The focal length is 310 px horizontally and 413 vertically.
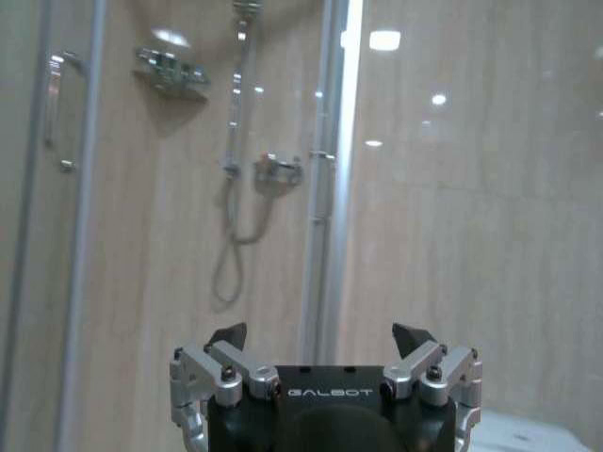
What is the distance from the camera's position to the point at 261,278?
1267 millimetres

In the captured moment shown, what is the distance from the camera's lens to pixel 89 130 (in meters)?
0.554

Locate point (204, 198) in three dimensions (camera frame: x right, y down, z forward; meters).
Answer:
(-0.432, -0.107, 1.338)

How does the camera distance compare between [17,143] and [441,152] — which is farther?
[441,152]

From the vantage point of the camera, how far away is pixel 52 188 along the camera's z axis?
533 mm

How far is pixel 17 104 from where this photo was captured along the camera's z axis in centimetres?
54.8

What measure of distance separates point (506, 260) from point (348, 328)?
611 millimetres

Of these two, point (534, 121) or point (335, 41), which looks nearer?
point (335, 41)

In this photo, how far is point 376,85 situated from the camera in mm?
1249

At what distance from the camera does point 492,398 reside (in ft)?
3.555

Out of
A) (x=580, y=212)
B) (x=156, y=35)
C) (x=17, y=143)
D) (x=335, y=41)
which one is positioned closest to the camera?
(x=17, y=143)

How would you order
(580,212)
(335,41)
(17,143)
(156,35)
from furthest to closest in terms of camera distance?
(156,35), (580,212), (335,41), (17,143)

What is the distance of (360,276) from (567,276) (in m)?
0.720

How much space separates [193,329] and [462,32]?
1.405m

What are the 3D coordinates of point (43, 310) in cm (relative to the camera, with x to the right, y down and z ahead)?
(-45.1, 10.3, 52.9)

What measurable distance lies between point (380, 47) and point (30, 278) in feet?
4.061

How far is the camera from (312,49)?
129.2 centimetres

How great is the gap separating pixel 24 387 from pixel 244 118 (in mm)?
1022

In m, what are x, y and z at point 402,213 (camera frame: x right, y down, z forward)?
(0.385, -0.052, 1.201)

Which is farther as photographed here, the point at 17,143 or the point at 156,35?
the point at 156,35

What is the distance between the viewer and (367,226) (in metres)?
1.222

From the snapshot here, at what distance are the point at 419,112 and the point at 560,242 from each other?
60.7cm

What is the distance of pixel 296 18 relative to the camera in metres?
1.321
